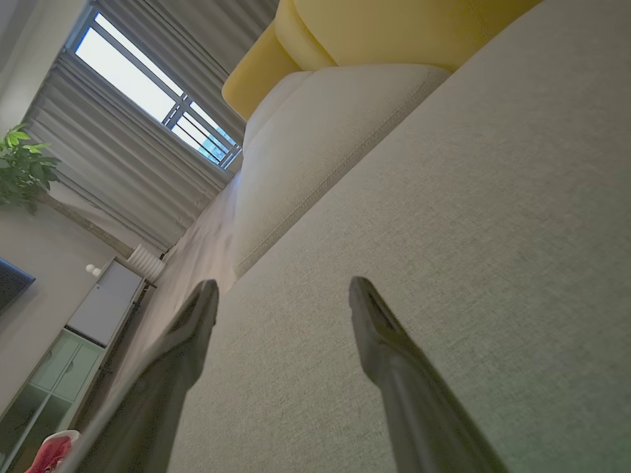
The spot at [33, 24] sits 278.3 centimeters from the camera.
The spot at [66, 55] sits 302.9 centimeters from the camera.
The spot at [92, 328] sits 216.4 centimeters from the camera.
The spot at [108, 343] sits 218.5 centimeters from the camera.
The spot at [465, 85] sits 35.9 centimeters from the camera.
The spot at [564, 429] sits 12.7 centimeters from the camera.
